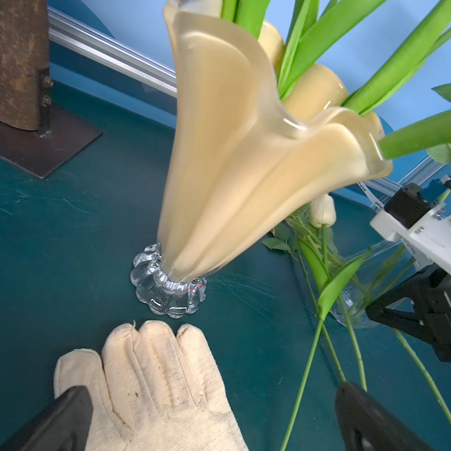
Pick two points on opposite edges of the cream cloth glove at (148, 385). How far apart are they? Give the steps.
True size ≈ 14.0 cm
Edge pixels: (54, 385), (224, 385)
Size in the image = 224 - 54 = 170 px
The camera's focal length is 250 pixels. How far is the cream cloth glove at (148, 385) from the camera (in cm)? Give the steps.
Distance from the camera = focal length * true size / size in the image = 250 * 14.0 / 170 = 20.6 cm
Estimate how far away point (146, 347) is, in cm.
22.4
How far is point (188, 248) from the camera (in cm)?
20.5
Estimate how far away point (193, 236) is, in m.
0.19
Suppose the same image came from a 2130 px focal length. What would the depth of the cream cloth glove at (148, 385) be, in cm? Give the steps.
Distance from the camera = focal length * true size / size in the image = 2130 * 14.0 / 170 = 175.4 cm
